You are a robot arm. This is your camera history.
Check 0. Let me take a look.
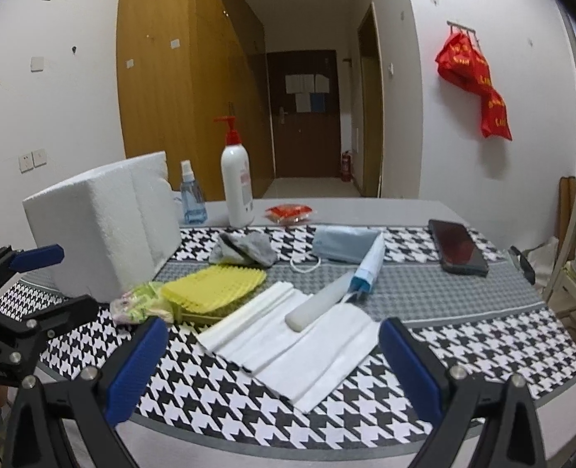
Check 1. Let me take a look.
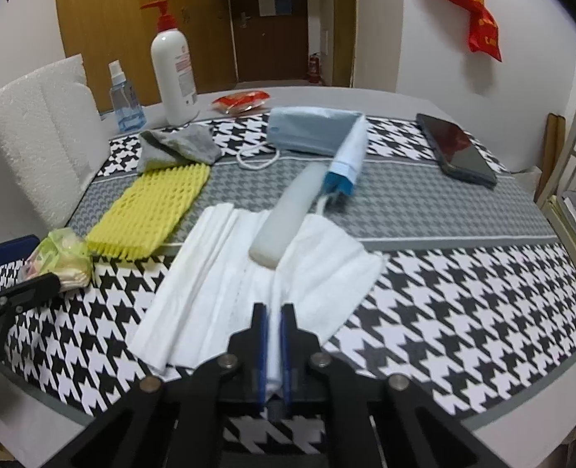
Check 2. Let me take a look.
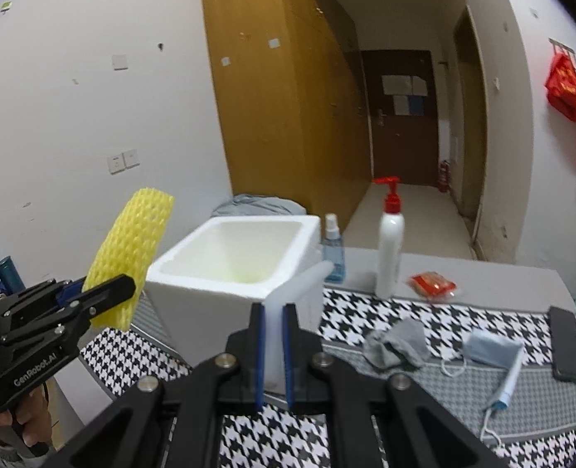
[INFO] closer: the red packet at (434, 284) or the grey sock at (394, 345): The grey sock.
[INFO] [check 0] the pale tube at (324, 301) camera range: 10 inches.
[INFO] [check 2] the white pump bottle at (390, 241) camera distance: 14 inches.
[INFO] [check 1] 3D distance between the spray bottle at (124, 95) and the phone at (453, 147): 19 inches.
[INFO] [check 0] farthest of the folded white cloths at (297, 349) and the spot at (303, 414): The folded white cloths at (297, 349).
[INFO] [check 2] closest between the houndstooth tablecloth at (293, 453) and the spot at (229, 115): The houndstooth tablecloth at (293, 453).
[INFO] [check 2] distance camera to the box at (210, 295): 8 inches.
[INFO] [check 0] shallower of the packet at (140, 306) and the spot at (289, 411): The spot at (289, 411).
